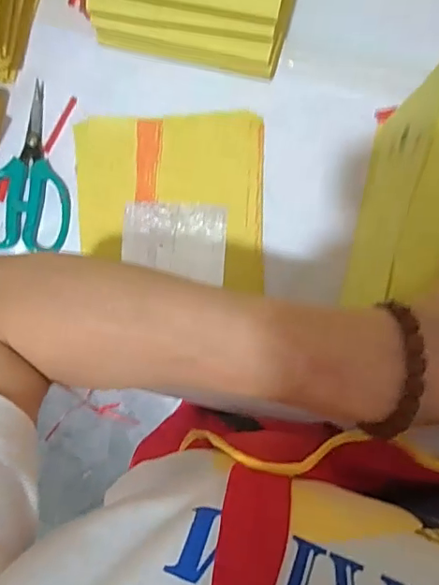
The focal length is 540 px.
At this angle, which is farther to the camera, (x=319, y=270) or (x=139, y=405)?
(x=139, y=405)

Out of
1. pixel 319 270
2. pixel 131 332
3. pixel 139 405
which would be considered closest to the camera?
pixel 131 332

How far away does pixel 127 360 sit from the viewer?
0.236 m

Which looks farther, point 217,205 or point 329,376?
point 217,205

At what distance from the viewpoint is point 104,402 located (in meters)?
1.361

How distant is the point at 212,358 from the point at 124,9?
34.8 centimetres

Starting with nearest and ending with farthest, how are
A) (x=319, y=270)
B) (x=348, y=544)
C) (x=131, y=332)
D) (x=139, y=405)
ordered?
(x=348, y=544)
(x=131, y=332)
(x=319, y=270)
(x=139, y=405)

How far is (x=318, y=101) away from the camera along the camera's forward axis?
48.9cm

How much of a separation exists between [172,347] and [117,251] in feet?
0.830

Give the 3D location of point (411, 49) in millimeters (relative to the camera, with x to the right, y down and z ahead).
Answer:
(163, -208, 473)

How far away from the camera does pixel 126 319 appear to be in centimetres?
23.3

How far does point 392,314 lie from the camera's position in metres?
0.244

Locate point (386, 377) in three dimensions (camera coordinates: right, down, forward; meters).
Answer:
(0.072, 0.037, 0.237)

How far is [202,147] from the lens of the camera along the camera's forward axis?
1.565ft

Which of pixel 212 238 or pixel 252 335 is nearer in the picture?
pixel 252 335

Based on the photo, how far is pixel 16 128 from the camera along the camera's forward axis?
49.1 centimetres

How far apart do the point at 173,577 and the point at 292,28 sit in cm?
46.0

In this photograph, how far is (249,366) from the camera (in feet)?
0.791

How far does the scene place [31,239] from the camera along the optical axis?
481mm

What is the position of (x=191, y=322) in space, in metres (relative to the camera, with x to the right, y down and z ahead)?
(-0.013, 0.013, 0.237)

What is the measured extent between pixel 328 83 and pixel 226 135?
0.337ft

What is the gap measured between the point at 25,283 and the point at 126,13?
310mm

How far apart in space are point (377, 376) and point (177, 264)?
0.867ft
